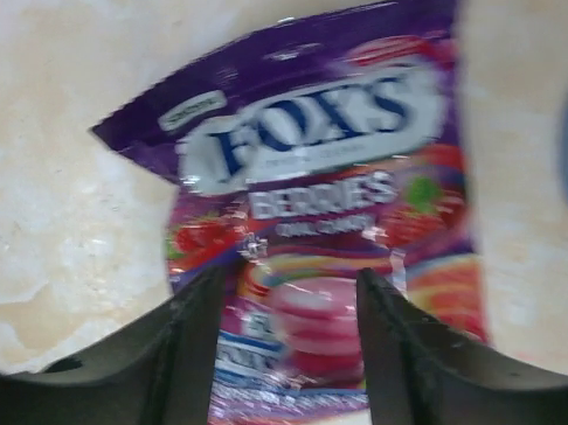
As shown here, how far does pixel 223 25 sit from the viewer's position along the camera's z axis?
18.2cm

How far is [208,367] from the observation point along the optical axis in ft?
0.402

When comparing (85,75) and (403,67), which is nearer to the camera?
(403,67)

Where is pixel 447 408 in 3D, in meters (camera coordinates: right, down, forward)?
(0.022, 0.027, 0.061)

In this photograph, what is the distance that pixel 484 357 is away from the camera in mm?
77

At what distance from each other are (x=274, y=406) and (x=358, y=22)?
0.147m

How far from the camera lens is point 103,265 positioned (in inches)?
7.95

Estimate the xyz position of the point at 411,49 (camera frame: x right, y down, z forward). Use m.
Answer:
(0.045, -0.058, 0.162)

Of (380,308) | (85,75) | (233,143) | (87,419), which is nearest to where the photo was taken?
(87,419)

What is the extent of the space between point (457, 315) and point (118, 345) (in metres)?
0.133

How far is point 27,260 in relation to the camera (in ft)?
0.665

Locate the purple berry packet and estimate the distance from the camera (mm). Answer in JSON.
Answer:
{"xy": [317, 162], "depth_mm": 160}

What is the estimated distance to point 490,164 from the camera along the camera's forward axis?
0.617 feet

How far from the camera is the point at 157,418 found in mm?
77

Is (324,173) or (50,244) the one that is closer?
(324,173)

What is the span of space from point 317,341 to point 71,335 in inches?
4.56

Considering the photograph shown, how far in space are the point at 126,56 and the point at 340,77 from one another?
8.9 centimetres

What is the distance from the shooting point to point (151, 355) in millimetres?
79
